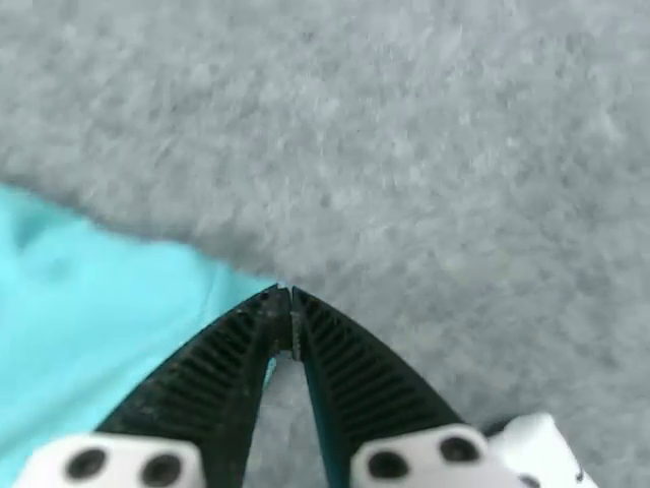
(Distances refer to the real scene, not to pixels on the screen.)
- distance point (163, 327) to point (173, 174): 0.045 m
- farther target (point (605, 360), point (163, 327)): Point (605, 360)
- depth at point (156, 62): 0.131 m
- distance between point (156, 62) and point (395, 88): 0.071 m
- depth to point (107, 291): 0.134 m
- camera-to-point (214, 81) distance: 0.134 m
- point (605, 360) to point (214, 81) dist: 0.173 m
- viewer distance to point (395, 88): 0.144 m
